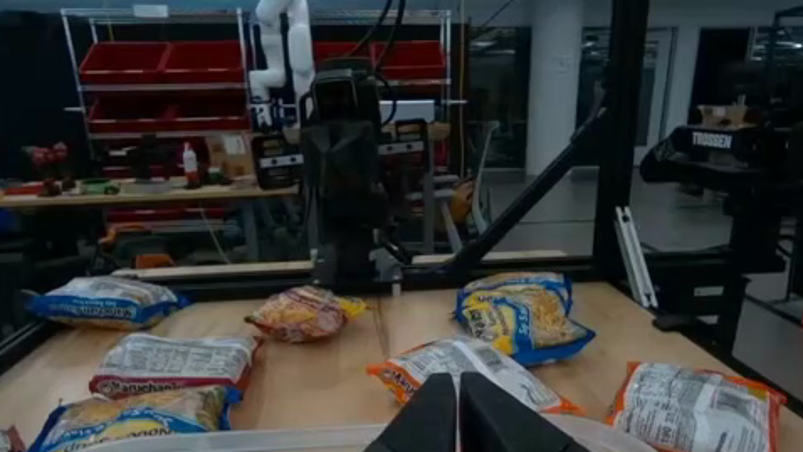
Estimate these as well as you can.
Prompt: How should I move, left or right, to get my gripper in line with the packet at pixel [698, 412]?
Response: right

Prompt: Would the packet at pixel [698, 412] remain out ahead of the end effector after it moves 20 cm forward? Write 1 for yes and 0 for no.
Response: 1

Prompt: Please tell me if, in the camera image, the end effector must shift up or down to be aimed at the packet at pixel [698, 412].
Response: down

